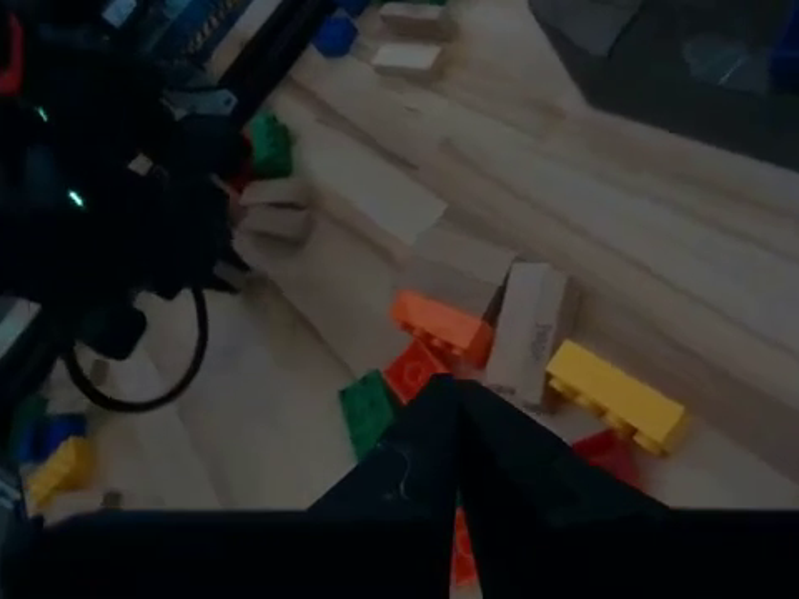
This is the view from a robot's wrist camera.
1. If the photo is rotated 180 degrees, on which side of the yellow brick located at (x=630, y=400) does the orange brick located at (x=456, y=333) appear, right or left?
right
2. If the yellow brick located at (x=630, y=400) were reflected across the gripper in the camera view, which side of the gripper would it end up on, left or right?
left
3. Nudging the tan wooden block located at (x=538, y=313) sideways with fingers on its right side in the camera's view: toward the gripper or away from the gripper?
toward the gripper
